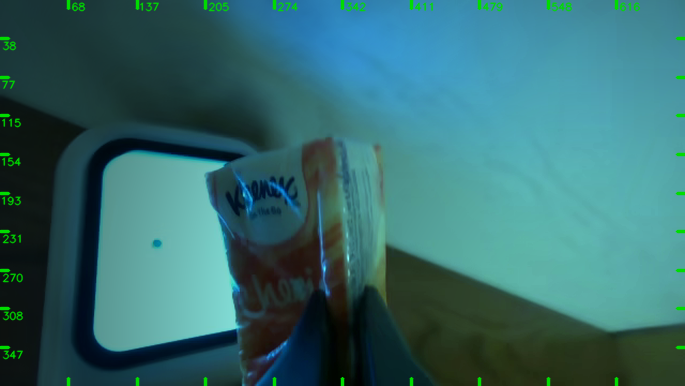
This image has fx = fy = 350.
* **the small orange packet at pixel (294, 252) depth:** 0.091m
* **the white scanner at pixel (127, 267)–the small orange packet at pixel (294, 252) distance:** 0.081m
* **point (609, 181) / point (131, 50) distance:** 0.305m
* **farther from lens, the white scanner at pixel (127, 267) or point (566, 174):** point (566, 174)
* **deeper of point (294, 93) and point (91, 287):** point (294, 93)
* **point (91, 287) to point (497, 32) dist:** 0.190m
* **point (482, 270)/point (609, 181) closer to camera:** point (609, 181)
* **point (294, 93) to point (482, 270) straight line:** 0.312m
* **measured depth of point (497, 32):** 0.152m
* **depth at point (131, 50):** 0.163m
